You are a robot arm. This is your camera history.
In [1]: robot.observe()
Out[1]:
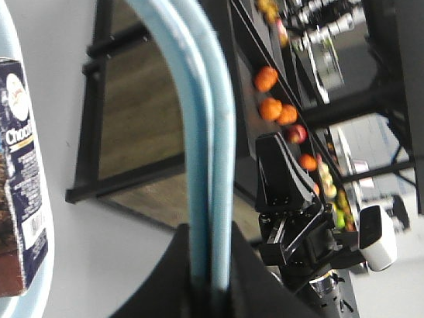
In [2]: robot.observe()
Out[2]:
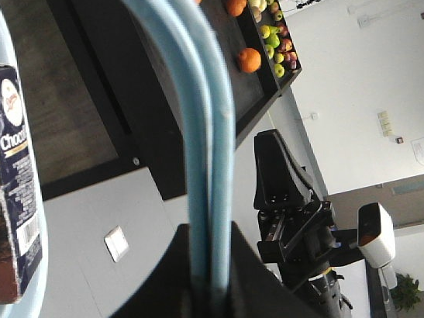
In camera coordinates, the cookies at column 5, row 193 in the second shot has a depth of 0.2 metres.
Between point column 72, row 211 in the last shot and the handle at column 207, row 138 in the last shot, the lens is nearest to the handle at column 207, row 138 in the last shot.
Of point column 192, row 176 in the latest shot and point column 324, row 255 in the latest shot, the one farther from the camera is point column 324, row 255 in the latest shot.
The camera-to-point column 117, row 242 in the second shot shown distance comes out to 1.7 metres.
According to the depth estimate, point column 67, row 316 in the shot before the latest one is 1.2 metres from the camera.
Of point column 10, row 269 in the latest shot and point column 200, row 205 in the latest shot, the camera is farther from point column 10, row 269 in the latest shot.
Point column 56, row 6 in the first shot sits 1.7 metres from the camera.
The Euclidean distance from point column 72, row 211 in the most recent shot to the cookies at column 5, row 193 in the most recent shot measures 1.4 metres.
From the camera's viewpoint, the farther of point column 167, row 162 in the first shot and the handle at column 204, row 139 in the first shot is point column 167, row 162 in the first shot.
